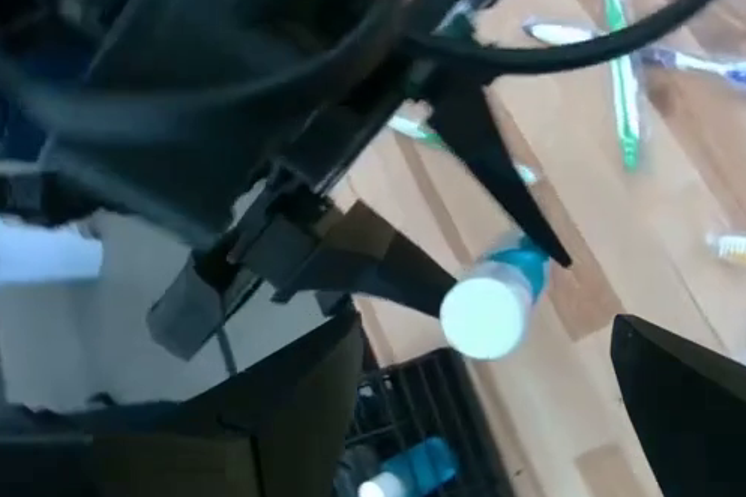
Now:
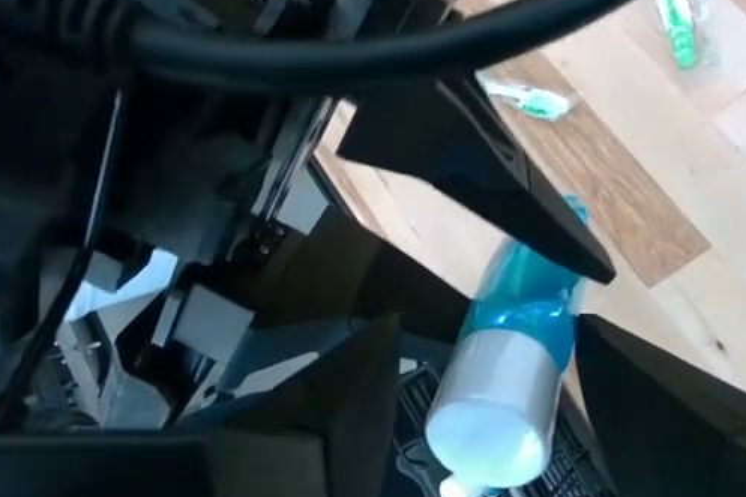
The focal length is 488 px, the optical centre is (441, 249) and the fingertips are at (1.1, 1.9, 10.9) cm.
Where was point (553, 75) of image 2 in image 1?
[530, 154]
